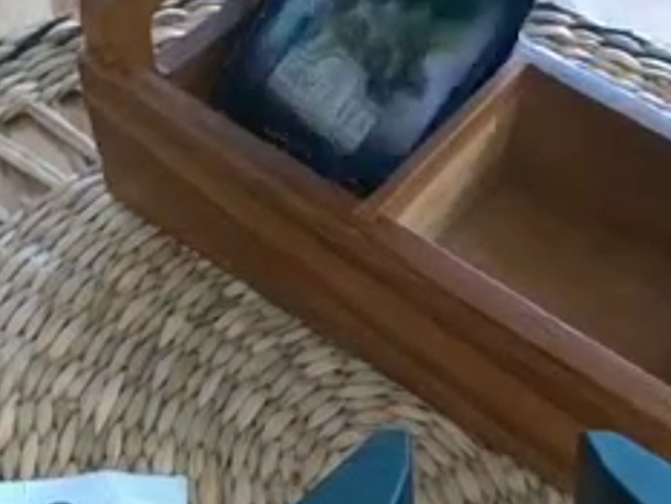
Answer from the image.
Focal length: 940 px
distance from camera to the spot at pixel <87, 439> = 224 millimeters
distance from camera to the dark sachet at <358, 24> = 236 millimeters
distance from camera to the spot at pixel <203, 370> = 236 millimeters
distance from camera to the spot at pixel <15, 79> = 299 millimeters
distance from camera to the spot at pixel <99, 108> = 243 millimeters
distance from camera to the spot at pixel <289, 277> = 234 millimeters
